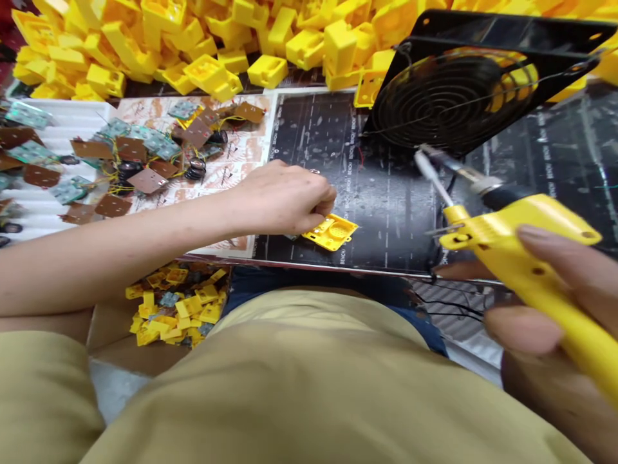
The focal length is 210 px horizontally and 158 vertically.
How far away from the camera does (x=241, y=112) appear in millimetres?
261

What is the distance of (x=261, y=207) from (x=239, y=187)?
0.030m

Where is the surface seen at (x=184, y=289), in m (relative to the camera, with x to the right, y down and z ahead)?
(-0.306, 0.189, 0.462)

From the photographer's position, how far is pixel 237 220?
0.129 m

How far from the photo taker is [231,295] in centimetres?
40.4

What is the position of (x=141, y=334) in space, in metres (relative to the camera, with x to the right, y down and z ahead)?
(-0.437, 0.355, 0.473)

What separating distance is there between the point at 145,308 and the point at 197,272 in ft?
0.568

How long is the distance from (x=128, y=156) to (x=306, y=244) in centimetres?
27.3

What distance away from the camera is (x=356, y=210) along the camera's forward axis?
25.4cm

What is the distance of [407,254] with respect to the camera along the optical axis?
0.244 meters

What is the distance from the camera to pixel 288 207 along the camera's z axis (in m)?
0.145

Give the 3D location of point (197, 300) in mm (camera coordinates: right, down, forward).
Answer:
(-250, 203, 426)

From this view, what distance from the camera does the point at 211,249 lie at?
0.778ft

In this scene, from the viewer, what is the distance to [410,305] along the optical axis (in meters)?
0.400

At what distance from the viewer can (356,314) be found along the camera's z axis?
0.942ft

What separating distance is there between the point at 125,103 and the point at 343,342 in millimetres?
538

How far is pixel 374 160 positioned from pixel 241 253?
22.3 centimetres
